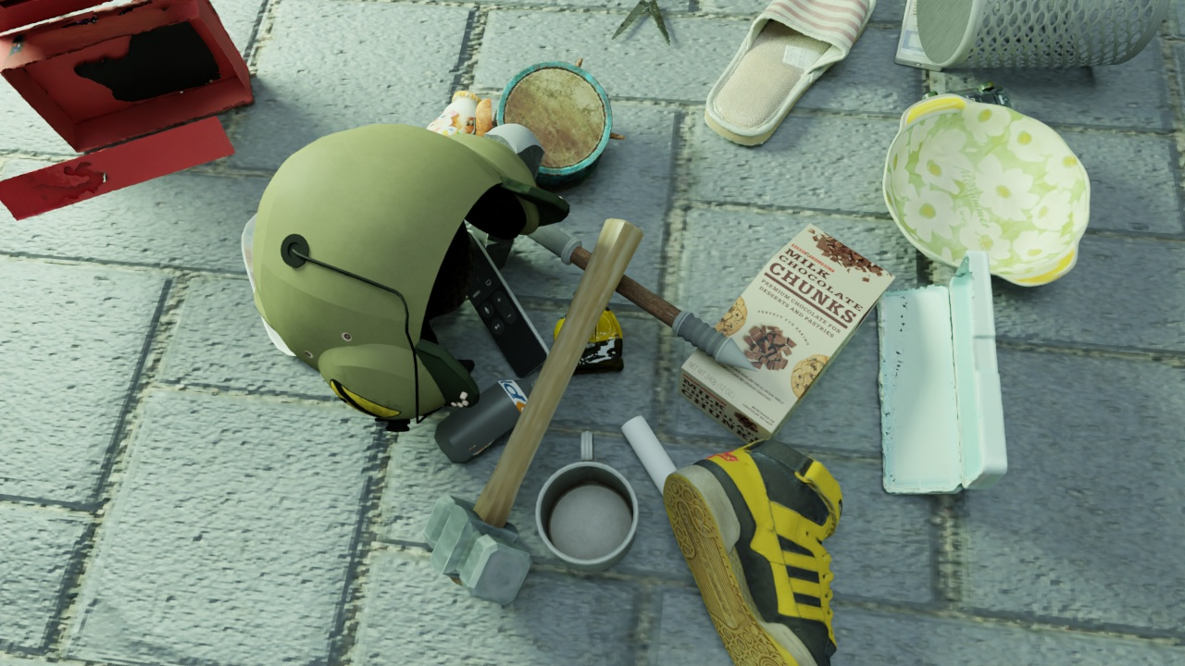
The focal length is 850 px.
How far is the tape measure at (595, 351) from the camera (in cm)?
80.1
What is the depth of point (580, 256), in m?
0.740
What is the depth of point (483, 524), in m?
0.674
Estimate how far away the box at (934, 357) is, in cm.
73.4
